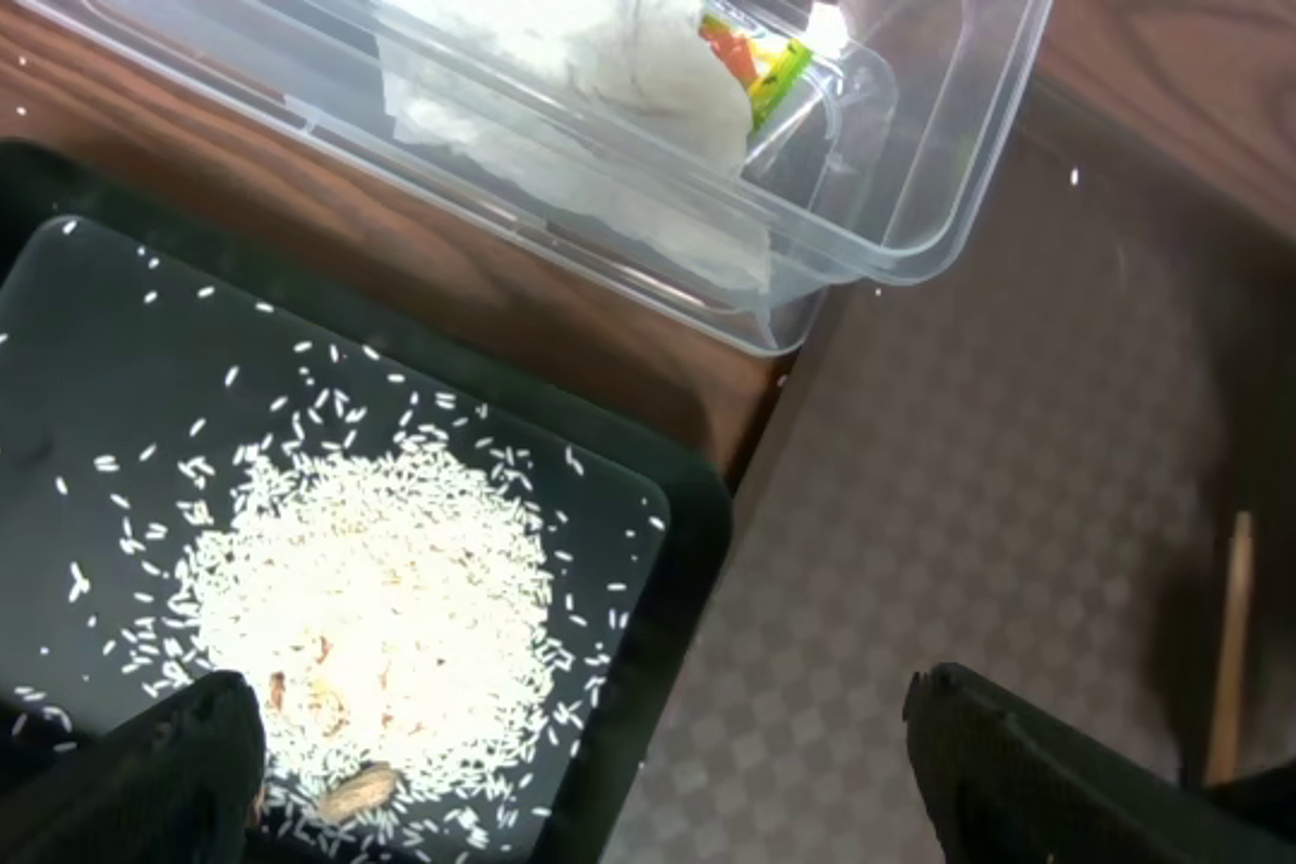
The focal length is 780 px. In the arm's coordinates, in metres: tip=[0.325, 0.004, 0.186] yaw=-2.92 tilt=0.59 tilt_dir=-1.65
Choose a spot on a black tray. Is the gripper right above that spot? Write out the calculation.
Black tray: at (10, 205)
Where the gripper would land: (470, 580)
Gap right in the picture: about -0.155 m
Gap up in the picture: about 0.123 m
Picture right, in the arm's axes = (cos(yaw), sin(yaw)) = (cos(-2.92), sin(-2.92)) = (-0.976, -0.220)
Picture up, in the arm's axes = (-sin(yaw), cos(yaw)) = (0.220, -0.976)
Move = gap right * picture right + gap up * picture up = -0.155 * (-0.976, -0.220) + 0.123 * (0.220, -0.976) = (0.178, -0.086) m
Target = tip + move = (0.325, 0.004) + (0.178, -0.086) = (0.503, -0.082) m
Distance to move = sqrt(0.178^2 + (-0.086)^2) = 0.198 m
Lined up (within 0.02 m)? 0.198 >= 0.02, so no
